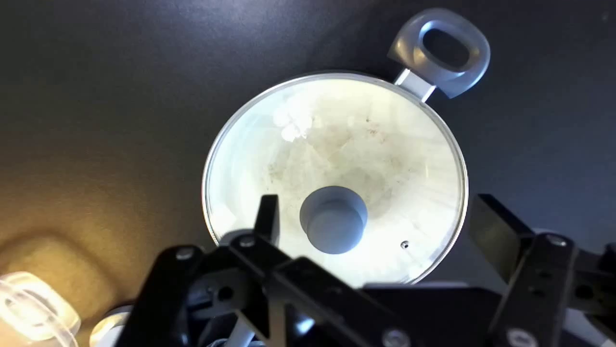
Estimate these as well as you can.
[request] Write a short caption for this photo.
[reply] A lidded pot sits on a dark surface in front of a black robot gripper.
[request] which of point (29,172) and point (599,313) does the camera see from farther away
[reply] Point (29,172)
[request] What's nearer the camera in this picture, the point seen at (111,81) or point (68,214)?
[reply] The point seen at (111,81)
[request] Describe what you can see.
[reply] You are looking down at a round pot with a clear lid, a grey knob and a grey loop handle, standing on a dark surface, with black gripper parts along the bottom and some pale objects in the lower left corner.
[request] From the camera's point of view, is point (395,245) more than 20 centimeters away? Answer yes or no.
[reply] Yes
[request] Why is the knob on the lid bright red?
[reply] The knob on the lid isn't red; it's grey.
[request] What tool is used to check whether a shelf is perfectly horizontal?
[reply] A spirit level.
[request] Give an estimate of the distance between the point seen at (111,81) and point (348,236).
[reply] Approximately 30.7 centimeters
